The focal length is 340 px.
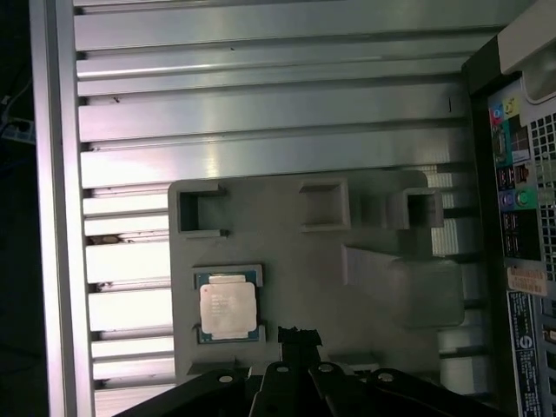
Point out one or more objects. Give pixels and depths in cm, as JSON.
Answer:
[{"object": "cpu", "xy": [228, 306], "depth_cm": 26.6}]

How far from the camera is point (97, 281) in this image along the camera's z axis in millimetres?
285

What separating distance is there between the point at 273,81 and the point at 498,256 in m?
0.237

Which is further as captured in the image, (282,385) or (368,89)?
(368,89)

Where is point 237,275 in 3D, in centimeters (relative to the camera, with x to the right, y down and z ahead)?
(-3.1, 4.9, 26.9)

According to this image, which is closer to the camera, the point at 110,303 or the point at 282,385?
the point at 282,385

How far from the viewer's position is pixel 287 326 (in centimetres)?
28.1

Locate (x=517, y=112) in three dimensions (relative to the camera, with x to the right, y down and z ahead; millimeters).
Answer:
(176, -74, 249)

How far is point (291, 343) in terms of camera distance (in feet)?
0.483

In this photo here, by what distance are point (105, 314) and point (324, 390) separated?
24.5 cm

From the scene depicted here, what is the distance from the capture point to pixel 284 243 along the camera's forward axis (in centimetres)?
28.3

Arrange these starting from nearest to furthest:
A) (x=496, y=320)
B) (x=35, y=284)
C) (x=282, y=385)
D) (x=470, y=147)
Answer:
(x=282, y=385) → (x=496, y=320) → (x=470, y=147) → (x=35, y=284)

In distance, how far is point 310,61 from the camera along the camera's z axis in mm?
297

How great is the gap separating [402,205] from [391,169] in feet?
0.191

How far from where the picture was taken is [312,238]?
11.17 inches

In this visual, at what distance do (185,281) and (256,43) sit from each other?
21.2cm

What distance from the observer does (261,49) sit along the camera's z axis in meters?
0.297

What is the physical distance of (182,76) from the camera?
11.57 inches
